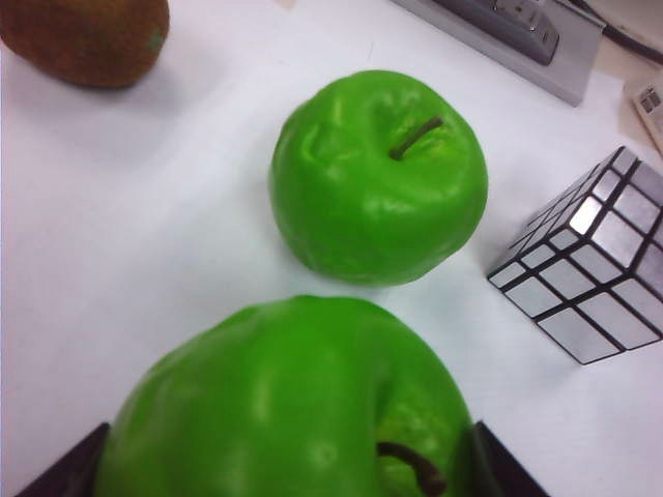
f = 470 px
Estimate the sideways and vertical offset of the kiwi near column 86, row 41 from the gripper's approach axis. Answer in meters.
0.089 left and 0.054 up
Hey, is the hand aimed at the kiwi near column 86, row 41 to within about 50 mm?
Nope
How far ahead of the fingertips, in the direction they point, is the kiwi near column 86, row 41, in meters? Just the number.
0.130
